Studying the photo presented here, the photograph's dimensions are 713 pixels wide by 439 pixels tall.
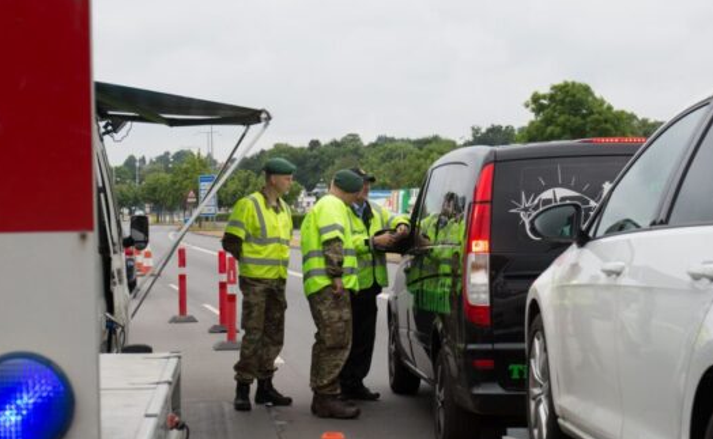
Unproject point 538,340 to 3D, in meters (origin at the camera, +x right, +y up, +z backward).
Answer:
(0.83, -0.56, -6.05)

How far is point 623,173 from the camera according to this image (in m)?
5.05

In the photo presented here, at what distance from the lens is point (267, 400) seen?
1092 centimetres

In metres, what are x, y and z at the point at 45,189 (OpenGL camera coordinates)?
(-0.50, 0.05, -2.17)

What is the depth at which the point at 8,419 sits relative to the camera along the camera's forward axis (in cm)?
219

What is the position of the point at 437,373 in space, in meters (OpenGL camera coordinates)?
(0.54, -1.03, -8.88)

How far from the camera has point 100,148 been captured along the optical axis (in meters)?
9.65

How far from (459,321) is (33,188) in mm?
5993

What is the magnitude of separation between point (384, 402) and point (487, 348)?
139 inches

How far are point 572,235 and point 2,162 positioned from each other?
12.0 ft

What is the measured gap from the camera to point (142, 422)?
439 centimetres

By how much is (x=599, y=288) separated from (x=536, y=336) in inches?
56.8

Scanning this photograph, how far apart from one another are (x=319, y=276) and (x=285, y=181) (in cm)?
90

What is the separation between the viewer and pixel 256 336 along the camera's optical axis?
10533mm

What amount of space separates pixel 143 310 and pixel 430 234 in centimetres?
1377

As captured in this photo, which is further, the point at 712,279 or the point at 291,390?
the point at 291,390

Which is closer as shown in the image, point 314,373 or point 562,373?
point 562,373

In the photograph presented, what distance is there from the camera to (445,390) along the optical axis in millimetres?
8460

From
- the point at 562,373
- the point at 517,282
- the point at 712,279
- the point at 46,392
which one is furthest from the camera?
the point at 517,282

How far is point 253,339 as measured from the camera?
1053cm

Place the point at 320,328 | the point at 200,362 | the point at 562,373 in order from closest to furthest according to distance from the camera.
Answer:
1. the point at 562,373
2. the point at 320,328
3. the point at 200,362

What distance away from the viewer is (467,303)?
25.9 feet

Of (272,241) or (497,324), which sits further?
(272,241)
